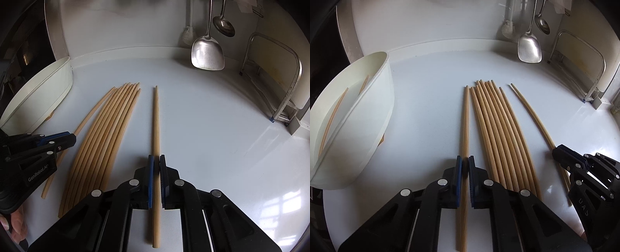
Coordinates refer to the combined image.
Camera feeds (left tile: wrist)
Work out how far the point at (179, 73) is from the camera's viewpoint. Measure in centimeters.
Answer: approximately 26.1cm
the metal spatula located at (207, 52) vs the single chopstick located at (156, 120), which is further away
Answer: the metal spatula
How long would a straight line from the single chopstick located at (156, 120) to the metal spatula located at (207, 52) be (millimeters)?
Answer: approximately 236mm
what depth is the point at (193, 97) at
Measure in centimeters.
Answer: approximately 20.2cm
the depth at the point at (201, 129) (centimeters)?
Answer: approximately 15.9cm
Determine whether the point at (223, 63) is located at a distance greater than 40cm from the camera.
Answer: no
